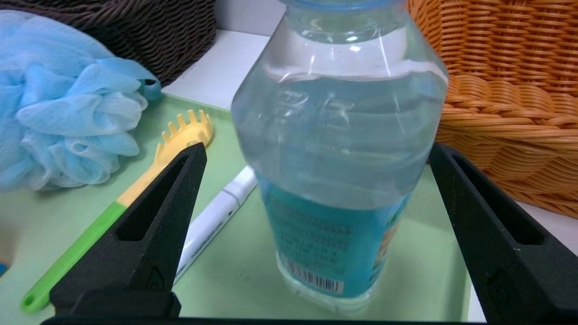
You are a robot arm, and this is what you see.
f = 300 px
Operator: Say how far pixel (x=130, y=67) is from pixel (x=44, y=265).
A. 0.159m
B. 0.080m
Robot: A. 0.159m
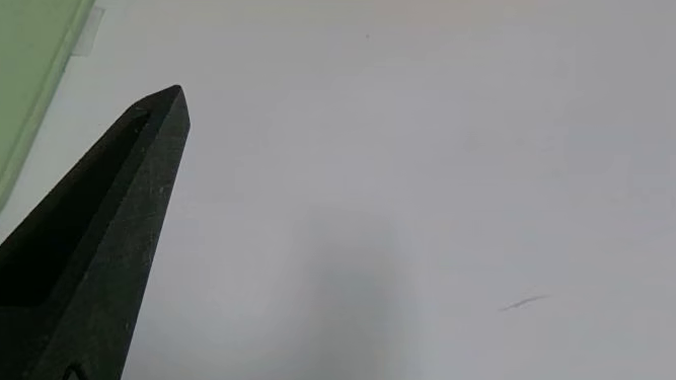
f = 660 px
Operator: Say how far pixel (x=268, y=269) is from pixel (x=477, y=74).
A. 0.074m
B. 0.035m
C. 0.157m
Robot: C. 0.157m
